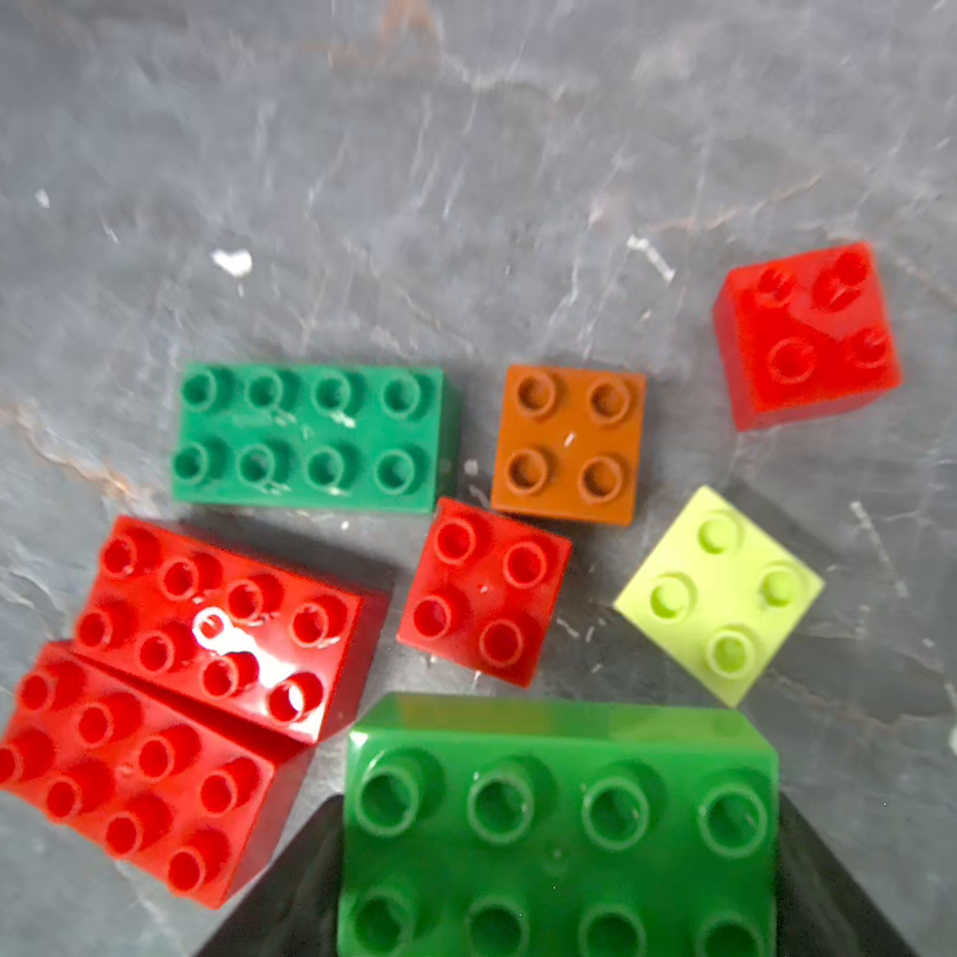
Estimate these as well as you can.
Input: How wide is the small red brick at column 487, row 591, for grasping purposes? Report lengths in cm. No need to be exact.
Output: 3 cm
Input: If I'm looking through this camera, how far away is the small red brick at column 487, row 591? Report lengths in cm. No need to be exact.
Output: 12 cm
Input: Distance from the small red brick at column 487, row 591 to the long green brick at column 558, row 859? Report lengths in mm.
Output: 55 mm
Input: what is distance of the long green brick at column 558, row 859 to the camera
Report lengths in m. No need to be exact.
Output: 0.08 m
